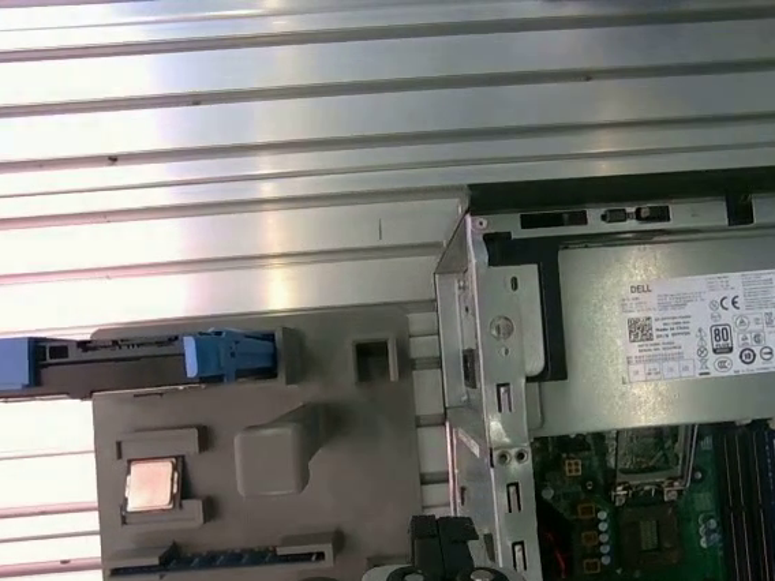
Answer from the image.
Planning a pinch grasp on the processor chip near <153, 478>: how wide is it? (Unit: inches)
1.3 in.
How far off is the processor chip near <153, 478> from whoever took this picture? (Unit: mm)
355 mm.
